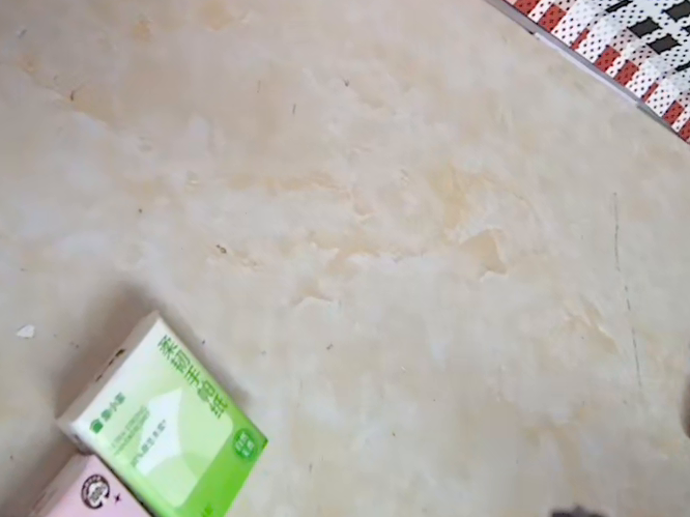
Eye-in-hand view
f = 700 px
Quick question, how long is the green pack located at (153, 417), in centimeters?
I'd guess 7.5 centimeters.

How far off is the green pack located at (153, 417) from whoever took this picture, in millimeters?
279 millimeters, roughly.

